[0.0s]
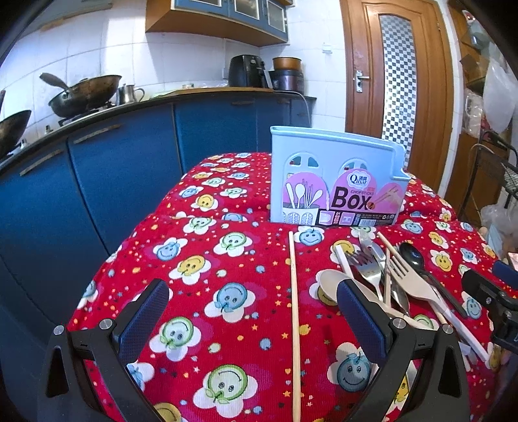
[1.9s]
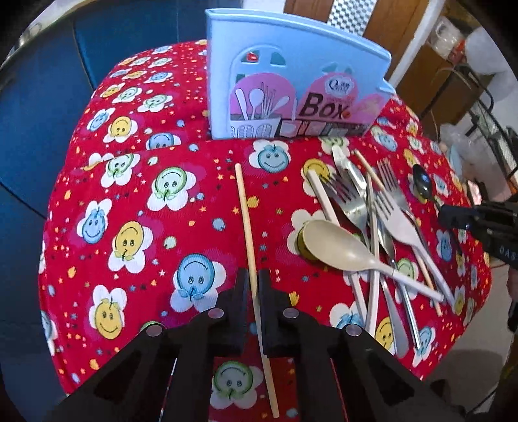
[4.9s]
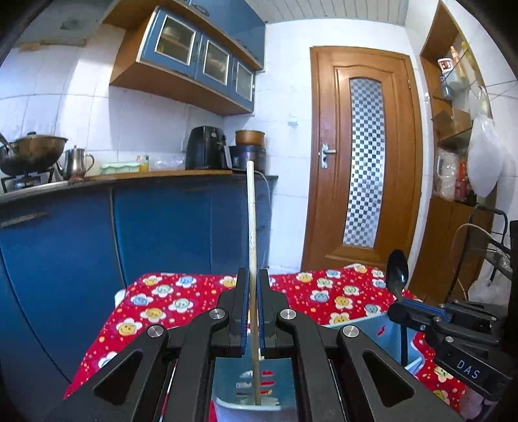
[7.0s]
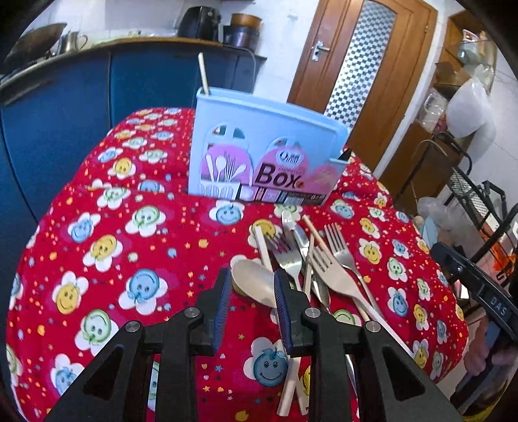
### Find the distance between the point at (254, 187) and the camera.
219 mm

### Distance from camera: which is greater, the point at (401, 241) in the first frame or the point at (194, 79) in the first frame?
The point at (194, 79) in the first frame

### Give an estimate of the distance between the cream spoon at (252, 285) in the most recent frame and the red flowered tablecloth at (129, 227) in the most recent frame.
128 mm

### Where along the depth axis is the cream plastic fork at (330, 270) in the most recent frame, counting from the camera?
174 mm

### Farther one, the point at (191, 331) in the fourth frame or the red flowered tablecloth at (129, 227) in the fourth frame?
The red flowered tablecloth at (129, 227) in the fourth frame

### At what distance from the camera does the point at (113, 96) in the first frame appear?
667 mm

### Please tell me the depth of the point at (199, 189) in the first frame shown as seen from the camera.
326 mm

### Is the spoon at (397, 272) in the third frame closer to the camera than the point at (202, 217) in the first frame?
Yes

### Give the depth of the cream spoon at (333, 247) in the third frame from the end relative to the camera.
124 mm

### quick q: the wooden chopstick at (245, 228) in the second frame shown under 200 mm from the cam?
Yes

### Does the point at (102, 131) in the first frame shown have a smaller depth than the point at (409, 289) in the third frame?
Yes

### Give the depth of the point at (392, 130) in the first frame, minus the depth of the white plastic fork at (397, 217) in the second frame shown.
965 mm

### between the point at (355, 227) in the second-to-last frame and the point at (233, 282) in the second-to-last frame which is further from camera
The point at (355, 227) in the second-to-last frame

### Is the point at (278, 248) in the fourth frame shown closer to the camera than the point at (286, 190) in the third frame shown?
Yes

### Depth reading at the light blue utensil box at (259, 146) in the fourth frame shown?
184 mm

